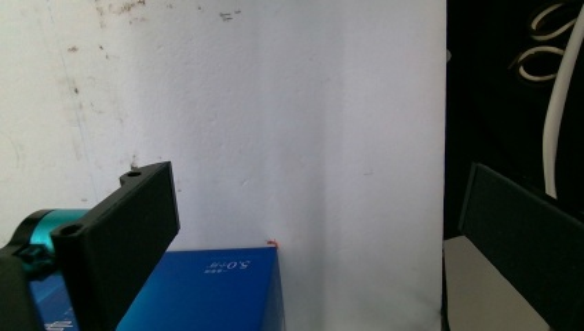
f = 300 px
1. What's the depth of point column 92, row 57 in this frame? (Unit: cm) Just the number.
23.3
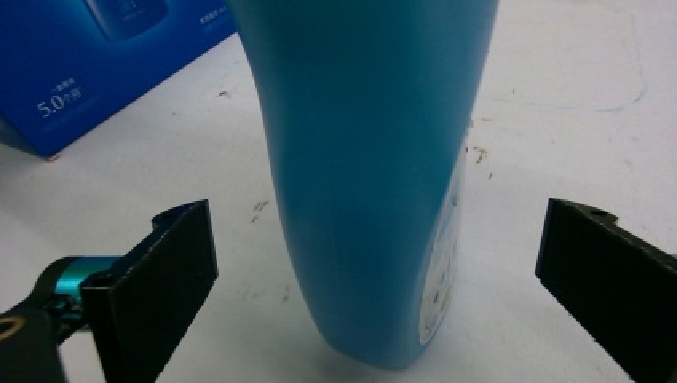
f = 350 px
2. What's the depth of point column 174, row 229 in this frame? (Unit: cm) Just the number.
7.7
